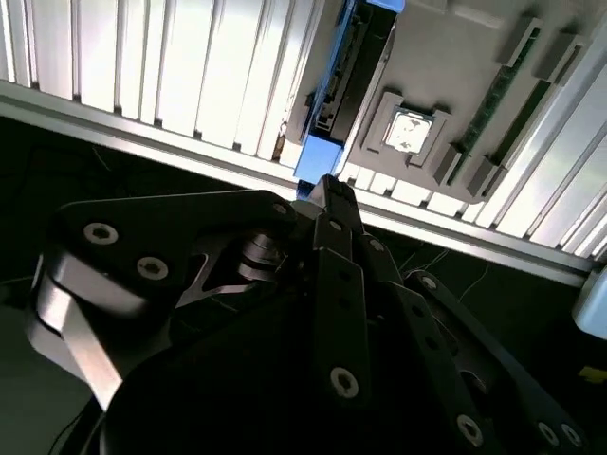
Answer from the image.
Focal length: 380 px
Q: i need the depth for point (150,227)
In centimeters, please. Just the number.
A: 8
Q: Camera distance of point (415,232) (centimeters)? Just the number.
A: 41
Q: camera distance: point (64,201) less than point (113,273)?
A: No
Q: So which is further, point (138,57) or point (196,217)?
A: point (138,57)
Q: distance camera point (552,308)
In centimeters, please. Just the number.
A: 151
